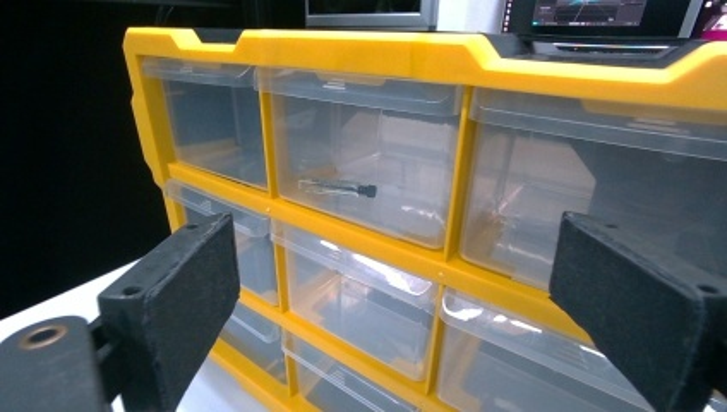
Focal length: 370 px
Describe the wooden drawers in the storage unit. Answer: They're clear plastic, not wooden.
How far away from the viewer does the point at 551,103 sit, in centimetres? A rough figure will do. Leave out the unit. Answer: 13
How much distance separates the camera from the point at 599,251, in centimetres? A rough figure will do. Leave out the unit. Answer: 8
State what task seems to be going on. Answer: Possibly reaching towards a drawer unit with a gripper.
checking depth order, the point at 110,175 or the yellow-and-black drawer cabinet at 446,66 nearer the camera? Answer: yellow-and-black drawer cabinet at 446,66
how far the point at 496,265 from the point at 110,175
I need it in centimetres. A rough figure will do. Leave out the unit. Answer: 93
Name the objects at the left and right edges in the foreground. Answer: They are the black fingers of a gripper.
